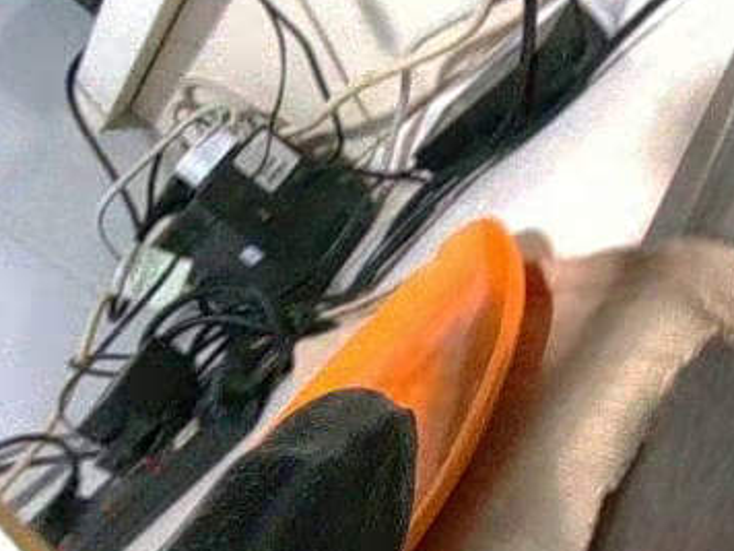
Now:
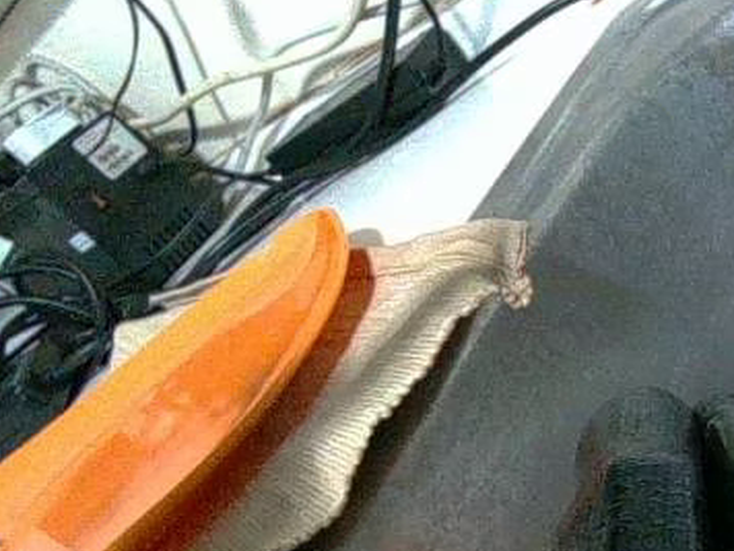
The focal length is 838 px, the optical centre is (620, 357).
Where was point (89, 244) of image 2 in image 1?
[258, 257]
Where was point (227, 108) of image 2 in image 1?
[369, 107]
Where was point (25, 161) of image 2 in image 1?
[195, 183]
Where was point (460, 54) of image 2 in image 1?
[600, 28]
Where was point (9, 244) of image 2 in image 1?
[188, 264]
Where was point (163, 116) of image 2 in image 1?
[311, 123]
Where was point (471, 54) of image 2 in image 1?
[611, 27]
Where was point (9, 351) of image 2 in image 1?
[197, 367]
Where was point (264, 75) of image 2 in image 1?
[403, 71]
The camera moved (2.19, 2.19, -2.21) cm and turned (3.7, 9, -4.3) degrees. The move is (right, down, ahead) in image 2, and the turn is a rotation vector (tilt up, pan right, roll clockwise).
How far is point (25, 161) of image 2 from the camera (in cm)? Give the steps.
Same point in image 1: (195, 183)
Lens distortion: small
With the camera's turn undone = (195, 183) rotated by (-3.7, -9, 4.3) degrees = (35, 186)
Parallax in y = 186 - 161 = 25 px
Pixels from centre = 186 - 357 = -171 px
Depth = (focal length * move down - pixels from centre * move ahead) / parallax = (838 * 2.19 - (-171) * (-2.21)) / 25 = (1835.22 - 377.91) / 25 = 1457.31 / 25 = 58.3 cm
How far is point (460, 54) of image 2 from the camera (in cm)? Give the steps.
Same point in image 1: (600, 28)
Lens distortion: small
With the camera's turn undone = (600, 28) rotated by (-3.7, -9, 4.3) degrees = (492, 80)
Parallax in x = 492 - 460 = 32 px
Pixels from centre = 492 - 620 = -128 px
Depth = (focal length * move right - pixels from centre * move ahead) / parallax = (838 * 2.19 - (-128) * (-2.21)) / 32 = (1835.22 - 282.88) / 32 = 1552.34 / 32 = 48.5 cm
